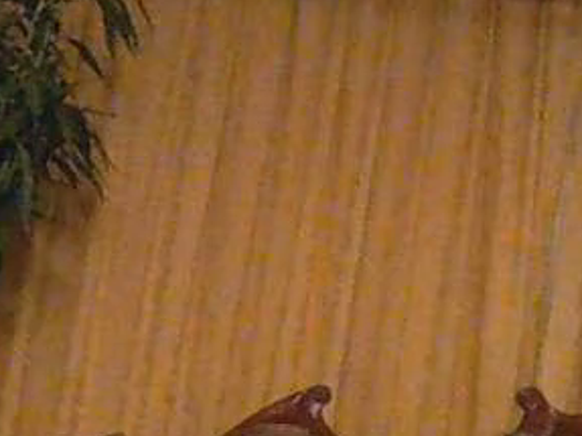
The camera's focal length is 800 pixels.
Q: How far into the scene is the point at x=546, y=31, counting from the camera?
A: 2.77 m from the camera.
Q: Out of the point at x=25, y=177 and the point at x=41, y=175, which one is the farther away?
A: The point at x=41, y=175 sits farther back.
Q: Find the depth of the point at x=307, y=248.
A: It's 2.69 m away.
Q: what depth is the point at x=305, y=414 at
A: Around 2.11 m.
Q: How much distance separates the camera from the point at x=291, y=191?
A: Looks like 2.72 m.
